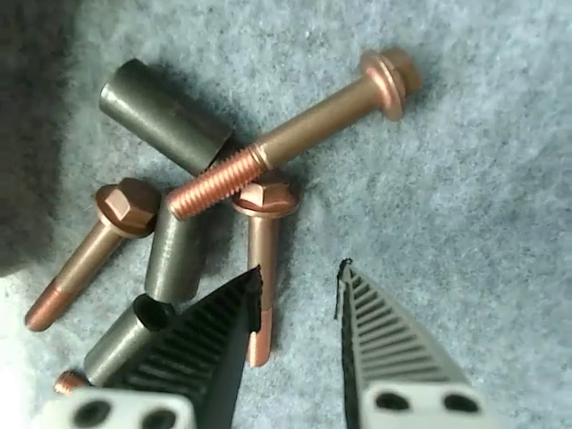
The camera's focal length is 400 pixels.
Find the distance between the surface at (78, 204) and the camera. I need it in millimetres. 138 mm
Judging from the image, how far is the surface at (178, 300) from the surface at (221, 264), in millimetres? 20 mm
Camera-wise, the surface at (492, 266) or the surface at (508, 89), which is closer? The surface at (508, 89)
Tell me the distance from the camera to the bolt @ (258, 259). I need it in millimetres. 131 mm
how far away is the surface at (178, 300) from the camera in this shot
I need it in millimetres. 132 mm
